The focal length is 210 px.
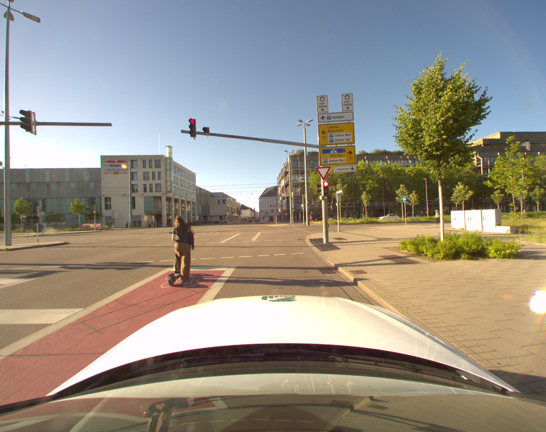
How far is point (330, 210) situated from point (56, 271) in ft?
228

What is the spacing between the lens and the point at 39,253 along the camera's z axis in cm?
990

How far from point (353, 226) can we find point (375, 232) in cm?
905

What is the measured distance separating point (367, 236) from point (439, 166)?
21.8 feet

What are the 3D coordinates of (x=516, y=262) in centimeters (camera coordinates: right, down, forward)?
(616, 116, 522)

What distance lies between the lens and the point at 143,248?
10789mm

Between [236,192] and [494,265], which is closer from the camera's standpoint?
[494,265]

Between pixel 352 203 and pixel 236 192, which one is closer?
pixel 236 192

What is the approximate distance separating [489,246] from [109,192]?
76832 mm

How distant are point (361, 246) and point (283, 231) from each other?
38.3 ft

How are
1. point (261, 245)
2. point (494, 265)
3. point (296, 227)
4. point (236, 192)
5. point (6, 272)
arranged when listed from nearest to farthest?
1. point (494, 265)
2. point (6, 272)
3. point (261, 245)
4. point (296, 227)
5. point (236, 192)

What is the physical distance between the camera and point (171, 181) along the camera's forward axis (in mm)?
63091

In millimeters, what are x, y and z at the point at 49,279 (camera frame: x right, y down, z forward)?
(-5644, 1595, 5412)

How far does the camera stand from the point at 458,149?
22.5 feet

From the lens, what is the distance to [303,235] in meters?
16.0

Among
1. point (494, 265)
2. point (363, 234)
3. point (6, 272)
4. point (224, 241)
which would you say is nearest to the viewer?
point (494, 265)

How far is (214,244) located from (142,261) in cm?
429

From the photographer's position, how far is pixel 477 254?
251 inches

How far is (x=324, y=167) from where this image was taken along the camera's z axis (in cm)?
1121

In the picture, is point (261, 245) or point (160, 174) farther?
point (160, 174)

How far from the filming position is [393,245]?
8.92 meters

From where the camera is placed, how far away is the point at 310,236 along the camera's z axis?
15256 mm

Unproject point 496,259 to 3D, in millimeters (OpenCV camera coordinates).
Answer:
(6145, 1166, 5674)
